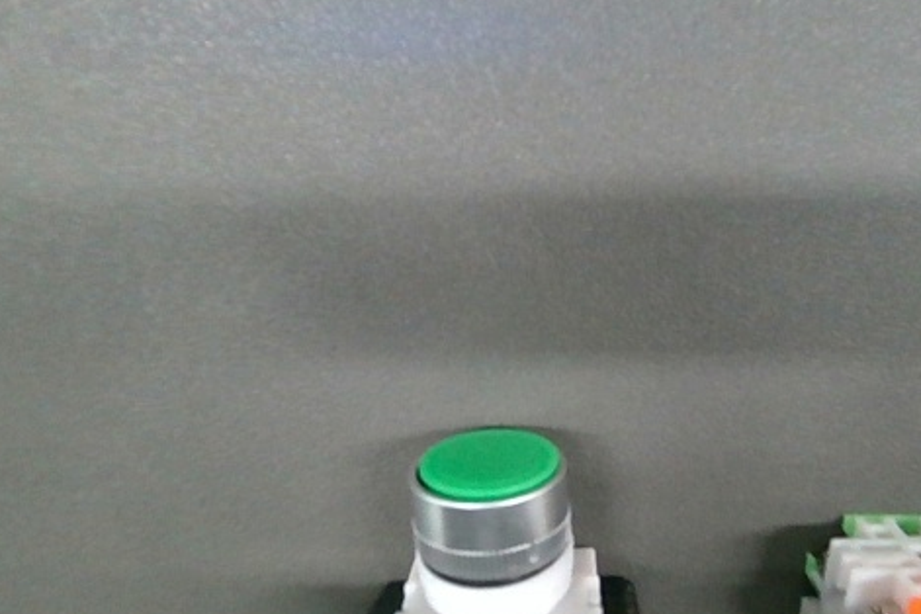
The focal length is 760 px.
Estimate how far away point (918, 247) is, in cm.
13.4
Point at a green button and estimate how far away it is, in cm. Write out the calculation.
Pixel: (491, 464)
Opposite edges: (419, 465), (560, 465)
Apparent size = 560 − 419 = 141 px
Physical size ≈ 2.4 cm
Distance from the camera = focal length × physical size / apparent size = 760 × 2.4 / 141 = 12.9 cm
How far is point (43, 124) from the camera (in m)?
0.123
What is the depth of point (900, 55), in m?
0.123
